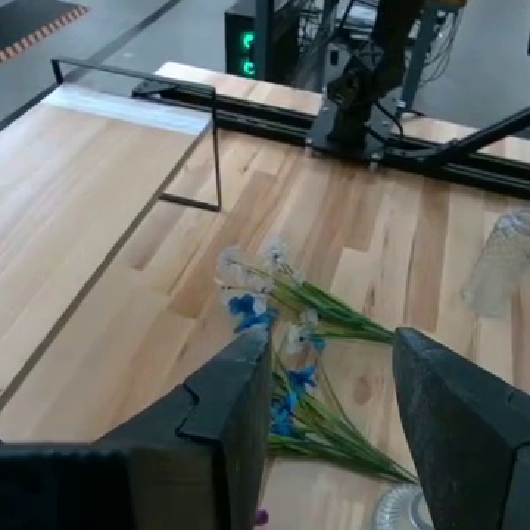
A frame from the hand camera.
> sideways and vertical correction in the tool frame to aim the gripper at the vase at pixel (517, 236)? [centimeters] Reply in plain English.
In the end effector's frame, pointing the fingers straight at the vase at pixel (517, 236) calls for a shift of 22.0 centimeters to the right and 8.2 centimeters down.
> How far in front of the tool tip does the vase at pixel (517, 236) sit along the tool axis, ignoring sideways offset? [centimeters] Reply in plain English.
In the gripper's forward direction, the gap from the tips to the vase at pixel (517, 236) measures 38.3 centimeters.
